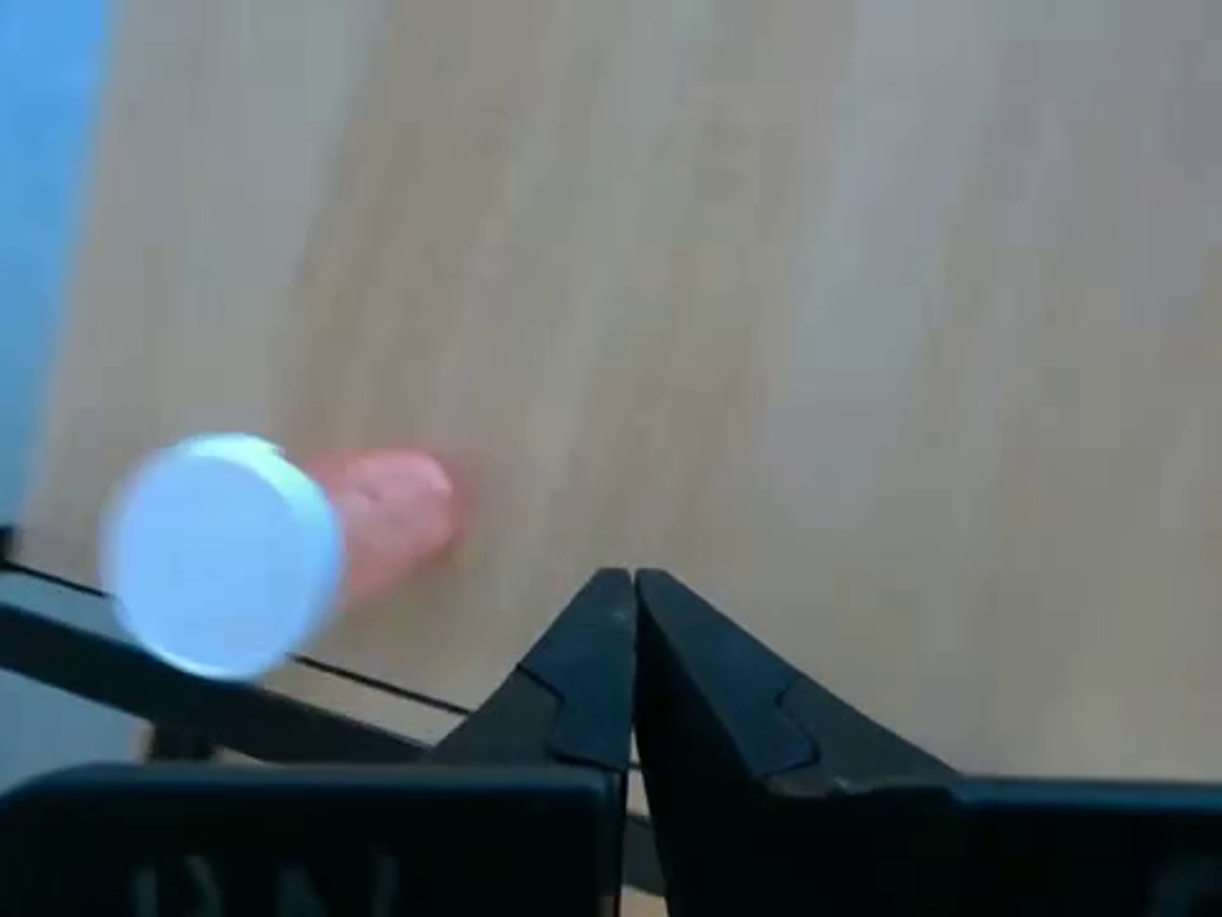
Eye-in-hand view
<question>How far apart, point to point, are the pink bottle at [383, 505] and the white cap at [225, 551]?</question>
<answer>4.0 cm.</answer>
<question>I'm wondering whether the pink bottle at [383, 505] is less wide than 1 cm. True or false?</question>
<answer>False.</answer>
